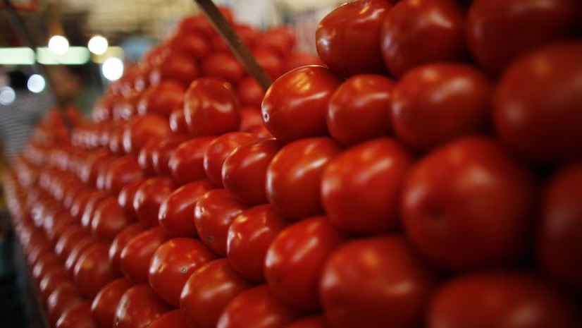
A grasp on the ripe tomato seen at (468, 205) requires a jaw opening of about 5 cm.
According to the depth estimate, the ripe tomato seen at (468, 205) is 29 cm from the camera.
